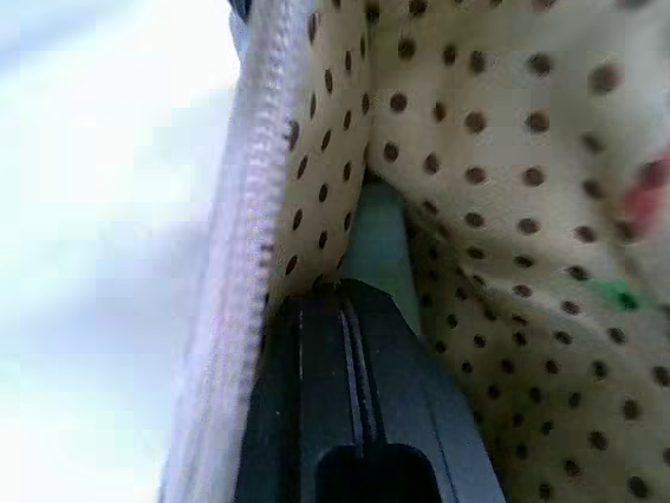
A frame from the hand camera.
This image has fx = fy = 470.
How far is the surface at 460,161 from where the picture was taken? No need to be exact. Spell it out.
eight centimetres
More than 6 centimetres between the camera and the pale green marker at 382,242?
yes
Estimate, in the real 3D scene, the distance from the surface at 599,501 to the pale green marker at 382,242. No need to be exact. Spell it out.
six centimetres
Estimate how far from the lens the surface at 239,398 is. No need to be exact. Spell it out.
six centimetres
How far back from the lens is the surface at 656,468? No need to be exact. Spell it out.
seven centimetres
